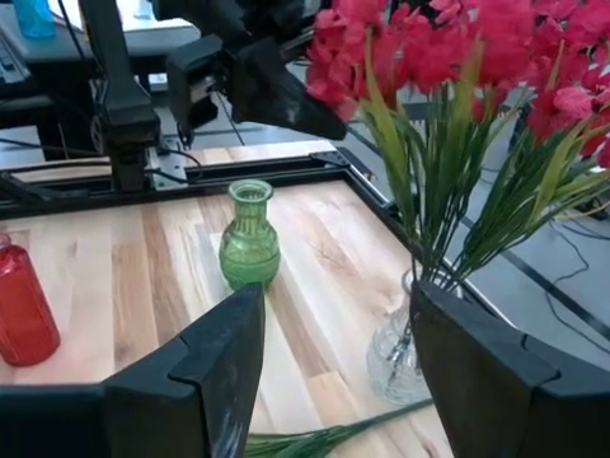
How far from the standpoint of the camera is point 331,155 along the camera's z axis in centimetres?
80.4

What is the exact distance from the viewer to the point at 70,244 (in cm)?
54.9

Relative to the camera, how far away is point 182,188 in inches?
26.12

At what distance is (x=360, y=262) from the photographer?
569 mm

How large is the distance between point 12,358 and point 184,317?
6.50 inches

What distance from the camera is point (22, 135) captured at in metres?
0.830

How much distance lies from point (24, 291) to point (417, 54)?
0.372 metres

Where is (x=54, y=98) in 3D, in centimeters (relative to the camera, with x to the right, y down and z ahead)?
(-50.8, -26.4, 81.8)

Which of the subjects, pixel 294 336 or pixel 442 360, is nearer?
pixel 442 360

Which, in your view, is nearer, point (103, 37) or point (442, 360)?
point (442, 360)

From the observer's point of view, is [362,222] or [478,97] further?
[362,222]

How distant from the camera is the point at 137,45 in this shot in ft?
2.882

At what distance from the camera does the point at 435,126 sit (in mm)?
235

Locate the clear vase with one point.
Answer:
(397,350)

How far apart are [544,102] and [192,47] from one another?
201mm

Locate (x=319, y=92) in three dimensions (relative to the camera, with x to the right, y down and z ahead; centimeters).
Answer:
(0.9, -8.5, 25.4)

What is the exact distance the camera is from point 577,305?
1.933 m

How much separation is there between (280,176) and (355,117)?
1.587 feet
